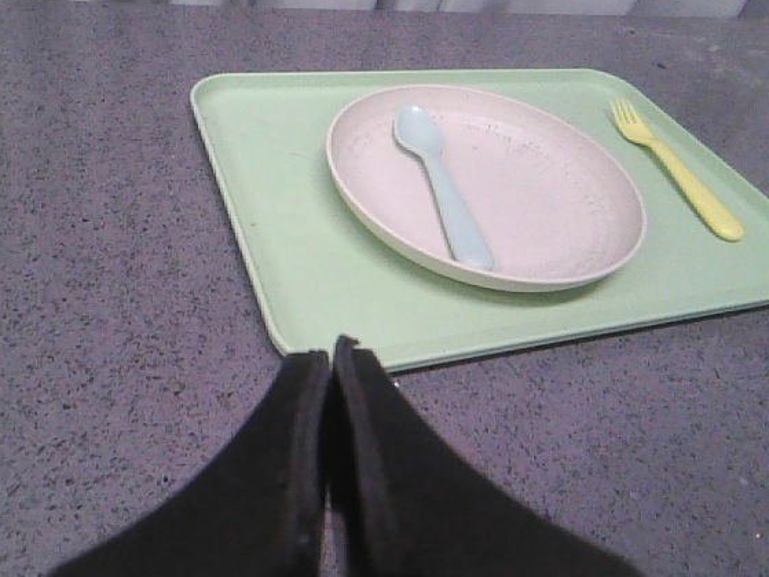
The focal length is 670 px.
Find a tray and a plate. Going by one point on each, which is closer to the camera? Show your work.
Tray: pixel (326, 278), depth ≈ 36.3 cm
Plate: pixel (556, 205), depth ≈ 43.8 cm
Compare the depths: 36.3 < 43.8
Closer to the camera: tray
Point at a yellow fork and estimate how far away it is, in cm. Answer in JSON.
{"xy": [633, 127], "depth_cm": 53.8}
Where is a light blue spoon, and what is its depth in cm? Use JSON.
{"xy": [416, 131], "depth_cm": 46.5}
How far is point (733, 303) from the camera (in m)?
0.39
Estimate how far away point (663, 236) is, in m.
0.44
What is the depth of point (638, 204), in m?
0.42
